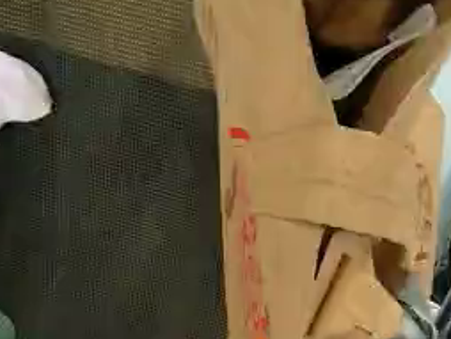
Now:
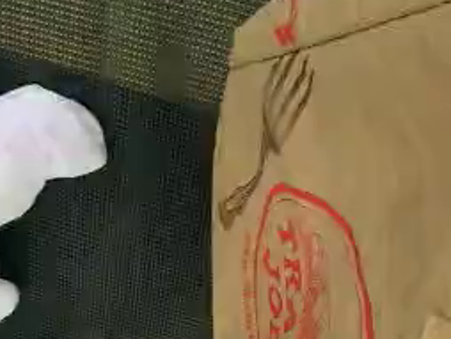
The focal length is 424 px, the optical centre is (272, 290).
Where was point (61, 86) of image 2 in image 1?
[15, 51]
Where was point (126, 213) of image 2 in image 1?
[69, 152]
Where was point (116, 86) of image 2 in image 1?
[59, 51]
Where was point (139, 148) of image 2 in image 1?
[75, 99]
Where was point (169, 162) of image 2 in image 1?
[98, 110]
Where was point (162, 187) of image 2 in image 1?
[94, 130]
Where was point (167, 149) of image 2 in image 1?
[96, 100]
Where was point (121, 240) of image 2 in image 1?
[66, 175]
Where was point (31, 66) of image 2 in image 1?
out of view
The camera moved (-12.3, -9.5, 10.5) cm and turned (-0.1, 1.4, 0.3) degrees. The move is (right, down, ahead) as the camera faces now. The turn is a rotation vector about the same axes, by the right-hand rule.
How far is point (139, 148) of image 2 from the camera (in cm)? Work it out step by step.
Same point in image 1: (75, 99)
Lens distortion: small
Without the rotation = (75, 99) rotated by (0.1, -1.4, -0.3) degrees = (61, 97)
Parallax in x = 61 - 139 = -78 px
Pixels from centre = 61 - 272 = -211 px
Depth = (focal length * move right - pixels from centre * move ahead) / parallax = (424 * (-12.3) - (-211) * 10.5) / (-78) = (-5215.2 - (-2215.5)) / (-78) = -2999.7 / (-78) = 38.5 cm
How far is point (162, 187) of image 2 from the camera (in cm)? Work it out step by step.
Same point in image 1: (94, 130)
Lens distortion: small
Without the rotation = (94, 130) rotated by (0.1, -1.4, -0.3) degrees = (81, 128)
Parallax in x = 81 - 162 = -81 px
Pixels from centre = 81 - 272 = -191 px
Depth = (focal length * move right - pixels from centre * move ahead) / parallax = (424 * (-12.3) - (-191) * 10.5) / (-81) = (-5215.2 - (-2005.5)) / (-81) = -3209.7 / (-81) = 39.6 cm
